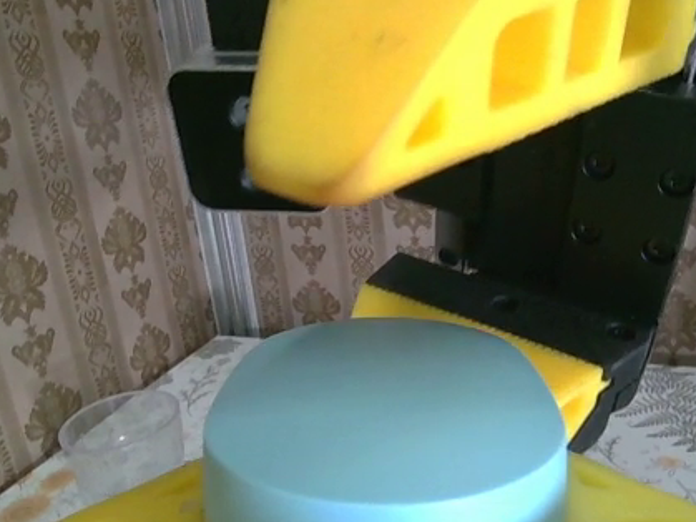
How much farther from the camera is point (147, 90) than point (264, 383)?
Roughly 67.2 centimetres

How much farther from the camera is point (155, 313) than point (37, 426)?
Roughly 15.0 centimetres

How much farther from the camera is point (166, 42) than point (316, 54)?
Roughly 69.9 centimetres

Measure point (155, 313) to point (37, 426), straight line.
Roughly 18.8 centimetres

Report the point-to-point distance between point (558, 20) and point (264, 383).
Roughly 5.2 centimetres

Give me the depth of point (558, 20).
Roughly 7.2 centimetres

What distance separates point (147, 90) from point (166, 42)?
Roughly 7.0 centimetres

